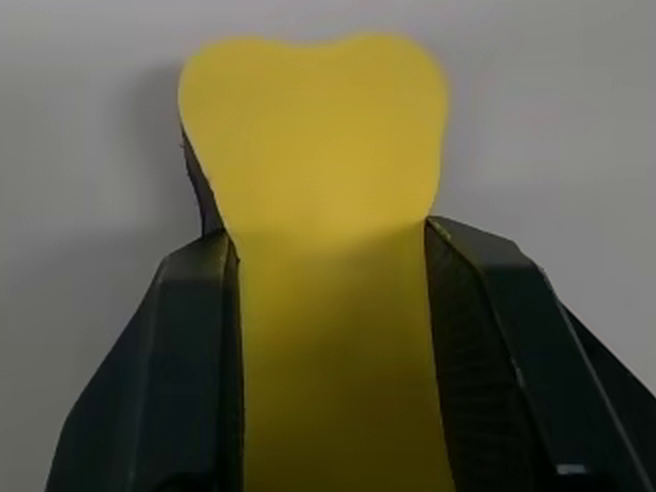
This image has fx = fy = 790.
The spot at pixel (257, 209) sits 9.5 cm from the camera.
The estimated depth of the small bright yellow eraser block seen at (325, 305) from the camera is 9.4 cm.
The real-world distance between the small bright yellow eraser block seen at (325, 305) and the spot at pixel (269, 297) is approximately 0.7 cm.
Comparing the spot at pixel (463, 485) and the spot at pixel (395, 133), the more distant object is the spot at pixel (395, 133).
